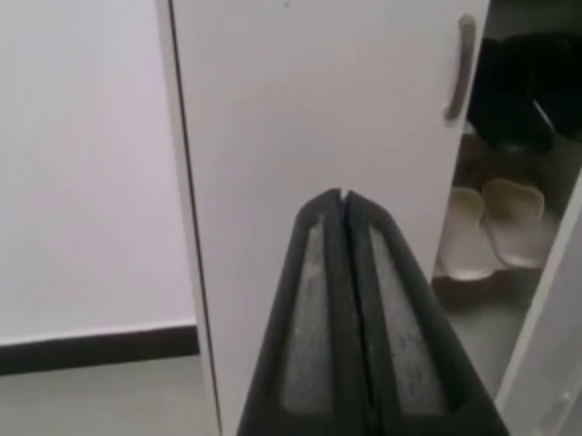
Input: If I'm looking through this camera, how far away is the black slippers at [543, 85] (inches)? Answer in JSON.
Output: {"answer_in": 29.0}
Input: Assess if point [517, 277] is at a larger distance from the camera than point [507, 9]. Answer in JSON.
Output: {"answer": true}
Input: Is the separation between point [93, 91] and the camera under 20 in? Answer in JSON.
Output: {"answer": false}
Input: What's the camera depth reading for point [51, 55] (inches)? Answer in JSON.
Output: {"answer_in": 30.9}
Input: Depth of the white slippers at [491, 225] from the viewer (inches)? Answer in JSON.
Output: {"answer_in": 34.8}
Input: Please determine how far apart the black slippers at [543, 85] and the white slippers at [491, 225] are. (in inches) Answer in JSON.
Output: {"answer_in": 8.5}
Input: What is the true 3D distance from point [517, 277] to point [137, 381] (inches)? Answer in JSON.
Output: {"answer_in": 26.0}
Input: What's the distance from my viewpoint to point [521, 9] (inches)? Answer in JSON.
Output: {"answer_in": 33.3}
